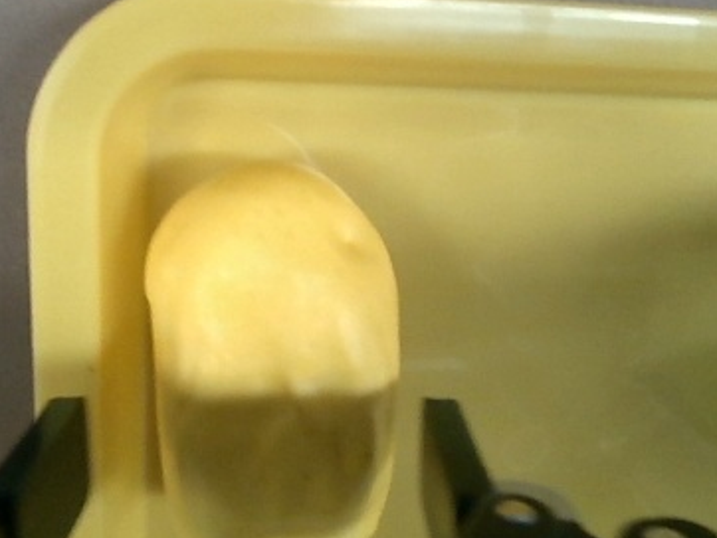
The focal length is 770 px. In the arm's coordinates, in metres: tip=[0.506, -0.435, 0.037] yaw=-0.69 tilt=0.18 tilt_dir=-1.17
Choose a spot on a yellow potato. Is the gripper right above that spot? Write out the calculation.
Yellow potato: pixel (274, 364)
Where the gripper would land: (254, 464)
Error right in the picture ≈ 0.003 m
Error up in the picture ≈ 0.029 m
Picture right, in the arm's axes = (cos(yaw), sin(yaw)) = (cos(-0.69), sin(-0.69)) = (0.771, -0.637)
Picture up, in the arm's axes = (-sin(yaw), cos(yaw)) = (0.637, 0.771)
Move = error right × picture right + error up × picture up = 0.003 × (0.771, -0.637) + 0.029 × (0.637, 0.771) = (0.021, 0.020) m
New position = tip + move = (0.506, -0.435) + (0.021, 0.020) = (0.527, -0.415) m
Distance to move = √(0.021² + 0.020²) = 0.029 m
Lined up (within 0.02 m)? 0.029 ≥ 0.02, so no
